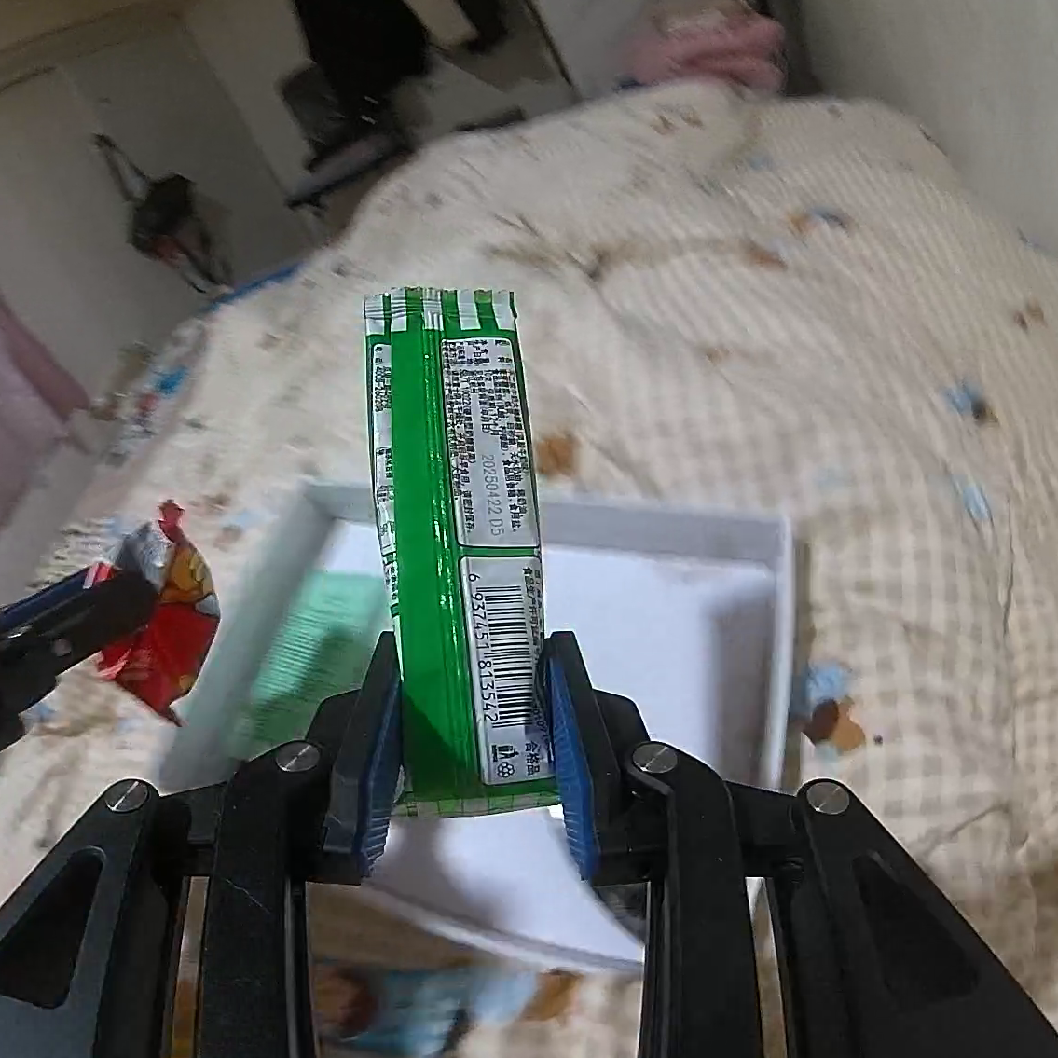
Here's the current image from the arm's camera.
Is the red packet located at (170,618)'s pixel column index in the image lower than the long green packet located at (455,515)'s?
Answer: Yes.
To grab the red packet located at (170,618) from the side while staying clear of the long green packet located at (455,515), approach from its left or right side, camera's view?
Answer: Left.
